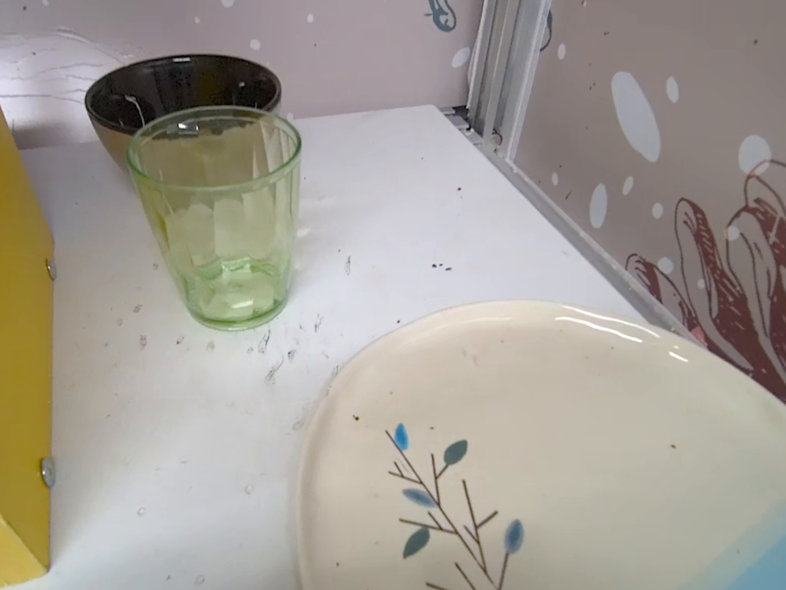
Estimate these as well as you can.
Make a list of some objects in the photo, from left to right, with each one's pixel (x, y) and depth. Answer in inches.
- dark brown bowl: [126, 98], 12.9 in
- green glass cup: [250, 257], 9.1 in

